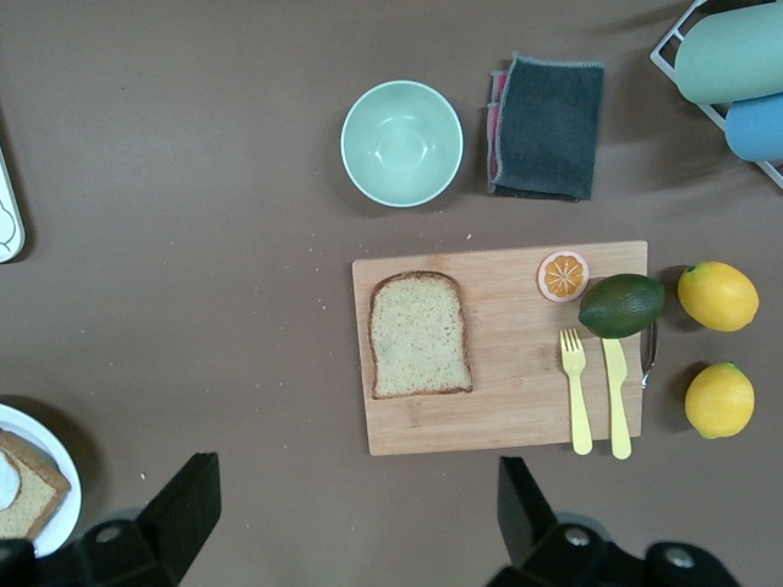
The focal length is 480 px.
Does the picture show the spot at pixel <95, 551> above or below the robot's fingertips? Below.
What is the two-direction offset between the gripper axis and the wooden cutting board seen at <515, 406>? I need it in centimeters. Right by 15.8 centimeters / down by 11.7 centimeters.
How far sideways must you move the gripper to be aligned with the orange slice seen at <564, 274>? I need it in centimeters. Right by 20.2 centimeters.
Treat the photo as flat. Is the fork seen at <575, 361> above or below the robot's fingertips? Above.
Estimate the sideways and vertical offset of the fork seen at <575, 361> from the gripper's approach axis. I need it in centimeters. Right by 22.0 centimeters / down by 5.8 centimeters.
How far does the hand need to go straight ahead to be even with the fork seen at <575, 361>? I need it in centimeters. 36.6 centimeters.
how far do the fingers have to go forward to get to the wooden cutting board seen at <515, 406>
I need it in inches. 15.1 inches.
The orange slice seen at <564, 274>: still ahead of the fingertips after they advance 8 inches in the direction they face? Yep.
